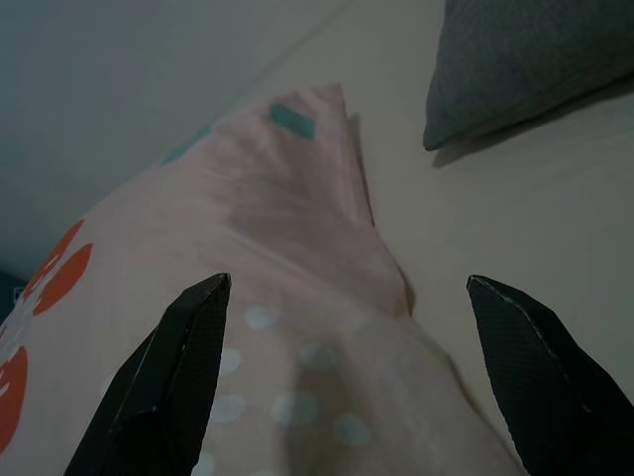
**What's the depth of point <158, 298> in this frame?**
18.7 cm

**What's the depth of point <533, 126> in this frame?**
28.6 cm

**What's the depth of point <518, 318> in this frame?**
8.7 cm

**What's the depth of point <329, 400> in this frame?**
15.2 cm

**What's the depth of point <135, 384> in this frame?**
7.0 cm

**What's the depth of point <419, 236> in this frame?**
29.4 cm

